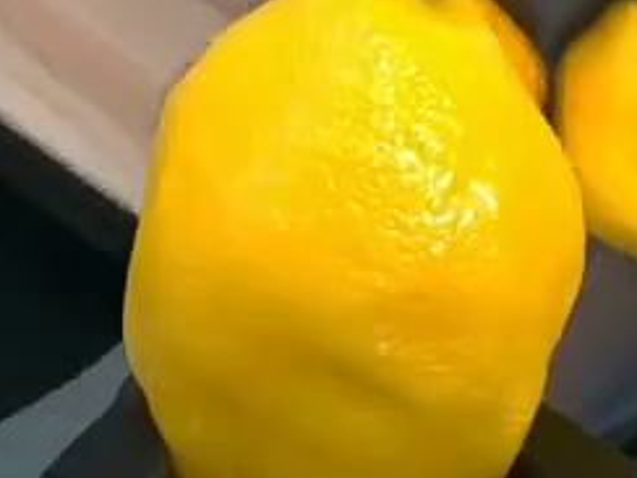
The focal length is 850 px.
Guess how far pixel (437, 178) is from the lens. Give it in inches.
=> 2.9 inches
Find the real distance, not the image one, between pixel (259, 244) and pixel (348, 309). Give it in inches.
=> 0.4 inches
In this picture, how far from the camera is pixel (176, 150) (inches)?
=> 3.2 inches
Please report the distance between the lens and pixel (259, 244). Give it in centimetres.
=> 7.4 centimetres
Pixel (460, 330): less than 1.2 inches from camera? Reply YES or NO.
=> NO
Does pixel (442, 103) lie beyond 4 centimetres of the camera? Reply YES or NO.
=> YES
